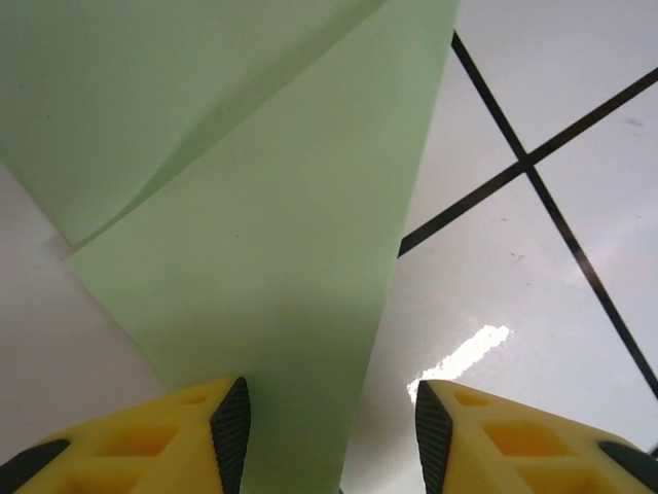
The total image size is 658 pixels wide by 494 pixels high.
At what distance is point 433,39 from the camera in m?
0.119

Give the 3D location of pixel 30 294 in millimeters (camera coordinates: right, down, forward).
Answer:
(-72, 11, 98)

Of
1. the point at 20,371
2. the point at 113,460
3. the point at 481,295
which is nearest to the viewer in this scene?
the point at 113,460

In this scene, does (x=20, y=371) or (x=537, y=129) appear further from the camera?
(x=537, y=129)

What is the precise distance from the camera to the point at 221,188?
0.106 meters

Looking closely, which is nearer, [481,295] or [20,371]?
[20,371]

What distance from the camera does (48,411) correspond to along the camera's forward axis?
9.7 cm

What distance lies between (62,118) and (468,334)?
0.123 metres

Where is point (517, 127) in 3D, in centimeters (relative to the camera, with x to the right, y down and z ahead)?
(5.8, -3.7, 12.3)

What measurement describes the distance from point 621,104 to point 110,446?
0.165m

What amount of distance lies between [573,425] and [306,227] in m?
0.072

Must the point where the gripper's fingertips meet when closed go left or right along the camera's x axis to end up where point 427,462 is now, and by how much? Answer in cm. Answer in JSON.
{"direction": "right", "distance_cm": 2.0}

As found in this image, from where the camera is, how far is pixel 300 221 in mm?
110

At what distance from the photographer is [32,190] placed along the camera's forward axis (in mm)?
98

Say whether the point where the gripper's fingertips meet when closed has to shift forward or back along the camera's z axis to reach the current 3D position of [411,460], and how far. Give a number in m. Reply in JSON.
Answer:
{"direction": "forward", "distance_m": 0.019}

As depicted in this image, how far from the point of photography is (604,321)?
0.415 ft

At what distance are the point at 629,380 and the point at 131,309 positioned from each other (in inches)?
5.89

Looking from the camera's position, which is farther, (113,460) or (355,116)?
(355,116)

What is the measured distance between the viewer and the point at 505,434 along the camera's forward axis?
69 mm

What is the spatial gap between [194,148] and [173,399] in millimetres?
62

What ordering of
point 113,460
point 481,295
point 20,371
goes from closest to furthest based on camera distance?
point 113,460
point 20,371
point 481,295

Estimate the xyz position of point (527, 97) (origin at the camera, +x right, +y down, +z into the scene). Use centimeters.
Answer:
(6.2, -4.7, 12.4)

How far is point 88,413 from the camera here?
0.099m

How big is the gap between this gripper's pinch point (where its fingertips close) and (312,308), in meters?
0.025

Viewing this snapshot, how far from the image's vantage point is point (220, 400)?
77 millimetres

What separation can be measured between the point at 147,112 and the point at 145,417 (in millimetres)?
74

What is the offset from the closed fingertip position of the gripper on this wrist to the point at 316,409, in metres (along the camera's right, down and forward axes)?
(-0.004, 0.009, 0.015)
